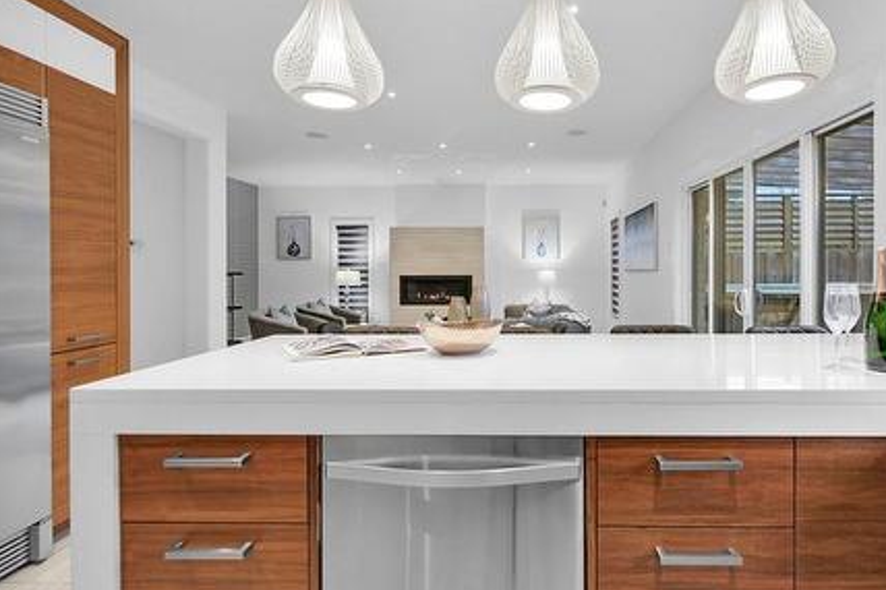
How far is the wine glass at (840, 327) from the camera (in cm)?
143.7
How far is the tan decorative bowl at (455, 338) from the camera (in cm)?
163.6
